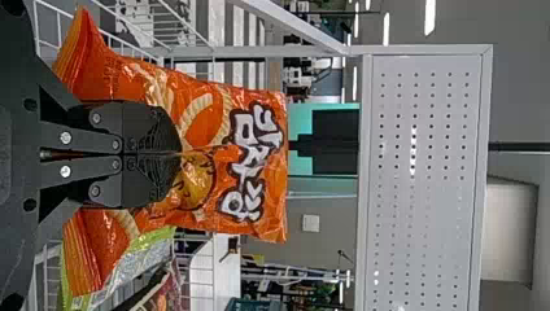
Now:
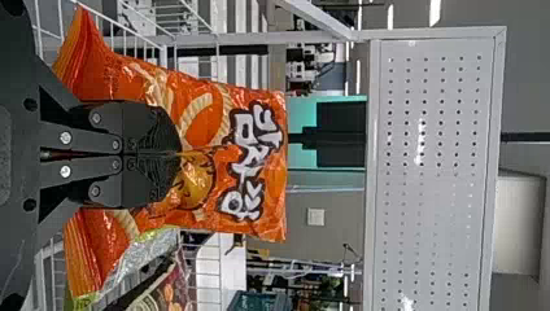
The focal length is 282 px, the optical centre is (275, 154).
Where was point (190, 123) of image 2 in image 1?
moved
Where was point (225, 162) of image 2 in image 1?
moved
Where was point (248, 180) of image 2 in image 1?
moved
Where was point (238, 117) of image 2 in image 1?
moved
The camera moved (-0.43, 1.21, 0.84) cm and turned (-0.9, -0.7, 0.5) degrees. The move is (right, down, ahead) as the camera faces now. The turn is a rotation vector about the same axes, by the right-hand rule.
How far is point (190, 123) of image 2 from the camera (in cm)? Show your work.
Match in image 1: it moved, so can't triangulate
Estimated depth ≈ 20.8 cm
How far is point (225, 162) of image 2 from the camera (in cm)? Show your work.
Match in image 1: it moved, so can't triangulate
Estimated depth ≈ 22.1 cm
